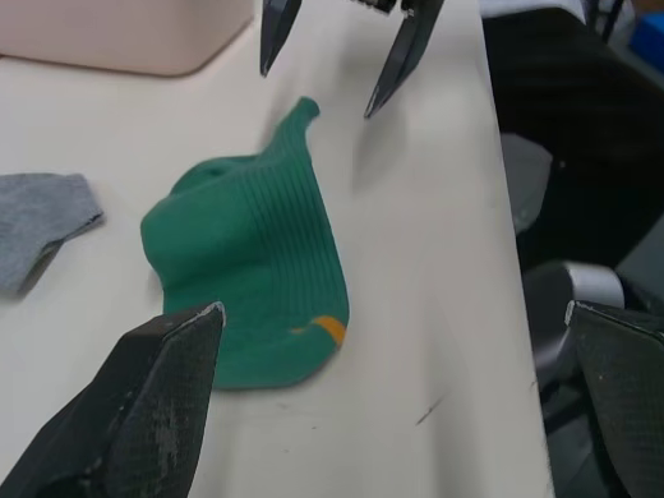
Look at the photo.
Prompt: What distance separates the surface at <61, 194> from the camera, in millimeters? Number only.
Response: 280

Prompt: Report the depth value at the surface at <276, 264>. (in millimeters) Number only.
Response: 224

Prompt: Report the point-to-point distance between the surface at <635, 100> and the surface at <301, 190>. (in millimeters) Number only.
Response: 833

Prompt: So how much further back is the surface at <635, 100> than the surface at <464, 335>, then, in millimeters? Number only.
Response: 606

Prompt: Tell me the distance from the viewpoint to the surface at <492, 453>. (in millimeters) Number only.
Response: 178

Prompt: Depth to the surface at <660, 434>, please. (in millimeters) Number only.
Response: 68

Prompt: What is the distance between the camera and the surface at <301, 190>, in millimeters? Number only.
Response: 211

